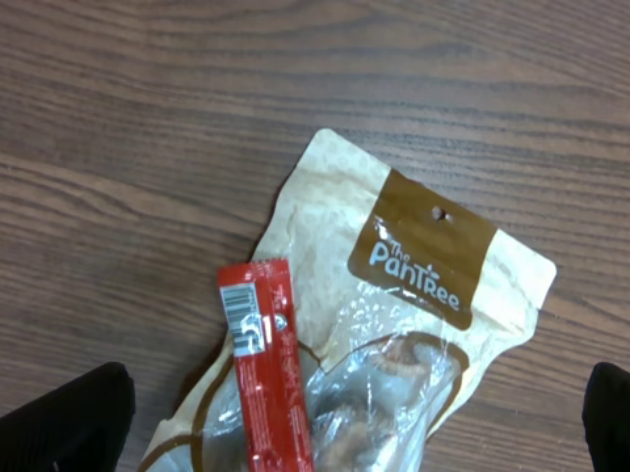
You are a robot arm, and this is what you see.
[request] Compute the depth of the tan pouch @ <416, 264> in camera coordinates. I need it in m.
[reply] The distance between the camera and the tan pouch @ <416, 264> comes out to 0.207 meters.
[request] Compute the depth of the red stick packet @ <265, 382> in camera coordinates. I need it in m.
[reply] The distance between the camera and the red stick packet @ <265, 382> comes out to 0.196 meters.
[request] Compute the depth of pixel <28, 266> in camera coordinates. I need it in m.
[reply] The distance between the camera and pixel <28, 266> comes out to 0.219 meters.
